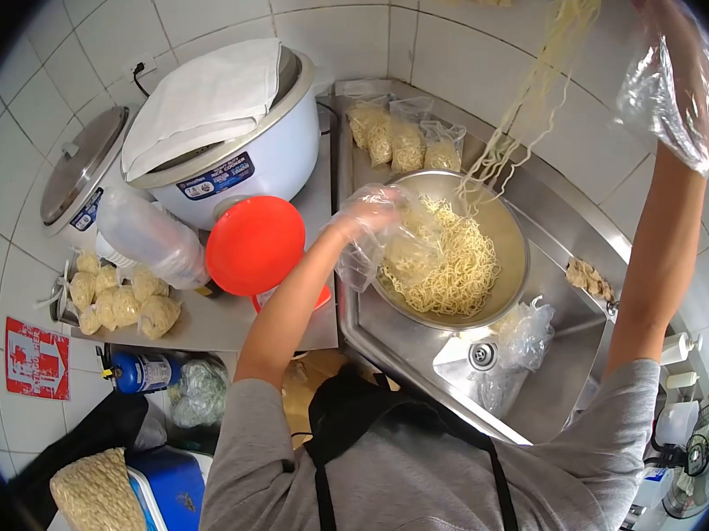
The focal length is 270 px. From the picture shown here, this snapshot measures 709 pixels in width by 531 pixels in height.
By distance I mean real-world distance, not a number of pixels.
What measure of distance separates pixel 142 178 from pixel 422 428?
0.558 metres

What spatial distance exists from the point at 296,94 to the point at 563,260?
0.770 meters

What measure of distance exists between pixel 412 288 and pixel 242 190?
0.392 m

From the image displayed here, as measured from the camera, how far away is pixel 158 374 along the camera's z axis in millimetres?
809

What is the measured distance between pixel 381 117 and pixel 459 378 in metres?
0.883

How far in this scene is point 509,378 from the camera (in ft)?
2.601

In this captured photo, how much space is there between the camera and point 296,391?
1.257 m

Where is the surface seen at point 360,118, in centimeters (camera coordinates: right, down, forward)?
(1.5, -42.2, 69.9)

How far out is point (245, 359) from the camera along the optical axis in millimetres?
283

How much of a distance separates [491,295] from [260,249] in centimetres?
47.0

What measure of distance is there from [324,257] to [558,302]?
81.9cm

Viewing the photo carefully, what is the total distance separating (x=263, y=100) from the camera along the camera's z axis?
1.112 feet

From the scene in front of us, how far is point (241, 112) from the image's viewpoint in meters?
0.325

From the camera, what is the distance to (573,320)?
0.676 meters

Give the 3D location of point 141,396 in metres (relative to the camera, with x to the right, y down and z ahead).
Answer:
(-0.865, 0.519, 0.746)

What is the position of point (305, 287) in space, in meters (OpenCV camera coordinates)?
(-0.058, 0.026, 0.314)

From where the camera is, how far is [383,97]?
635 millimetres

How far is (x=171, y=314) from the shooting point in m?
0.501
